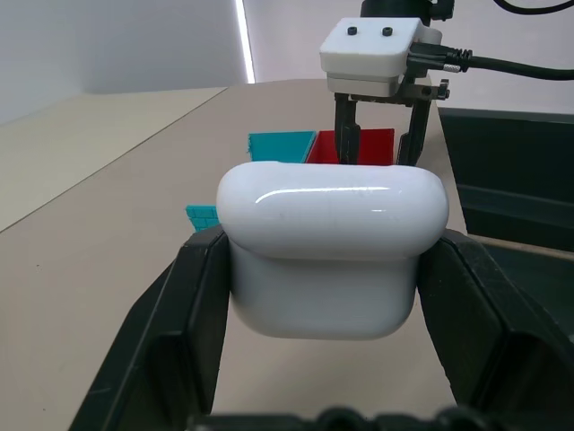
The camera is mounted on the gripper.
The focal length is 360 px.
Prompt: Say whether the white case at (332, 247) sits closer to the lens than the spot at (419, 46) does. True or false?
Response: True

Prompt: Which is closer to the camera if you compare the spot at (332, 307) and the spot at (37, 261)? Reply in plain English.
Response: It's the spot at (332, 307).

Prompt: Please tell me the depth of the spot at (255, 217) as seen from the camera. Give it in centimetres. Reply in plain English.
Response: Its depth is about 7.2 centimetres.

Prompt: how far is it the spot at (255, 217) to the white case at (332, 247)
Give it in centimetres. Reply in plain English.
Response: Straight line: 1.7 centimetres.

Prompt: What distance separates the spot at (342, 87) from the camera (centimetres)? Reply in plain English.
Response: I'd say 20.5 centimetres.

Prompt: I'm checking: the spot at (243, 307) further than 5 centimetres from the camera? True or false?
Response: True

